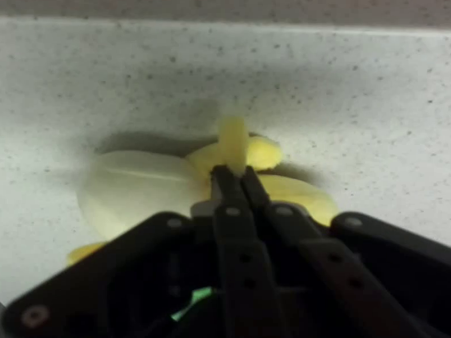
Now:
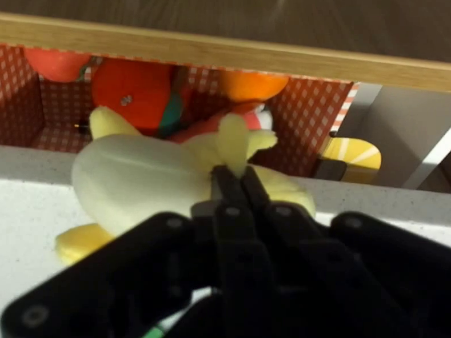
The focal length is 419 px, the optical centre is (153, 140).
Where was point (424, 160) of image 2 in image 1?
out of view
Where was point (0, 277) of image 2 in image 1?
[27, 198]
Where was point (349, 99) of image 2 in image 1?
out of view
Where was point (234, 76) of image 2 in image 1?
out of view
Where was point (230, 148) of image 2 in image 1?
moved
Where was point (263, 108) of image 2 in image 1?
out of view
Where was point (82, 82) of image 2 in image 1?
out of view
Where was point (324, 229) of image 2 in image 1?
on the gripper
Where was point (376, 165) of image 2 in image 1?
out of view
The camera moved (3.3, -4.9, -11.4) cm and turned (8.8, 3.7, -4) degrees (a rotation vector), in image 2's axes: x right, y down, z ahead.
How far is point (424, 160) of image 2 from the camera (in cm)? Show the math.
In image 1: out of view, so can't triangulate
Estimated depth ≈ 30.4 cm
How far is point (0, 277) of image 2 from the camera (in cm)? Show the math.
In image 1: (27, 198)
Lens distortion: small
Corrected for the turn = (27, 198) rotated by (-8.8, -3.7, 4) degrees = (-14, 257)
Parallax in y = 257 − 277 = -20 px
Pixels from centre = 257 − 140 = 117 px
Depth = (focal length × move down − pixels from centre × move ahead) / parallax = (419 × (-4.9) − 117 × (-11.4)) / (-20) = (-2053.1 − (-1333.8)) / (-20) = -719.3 / (-20) = 36.0 cm
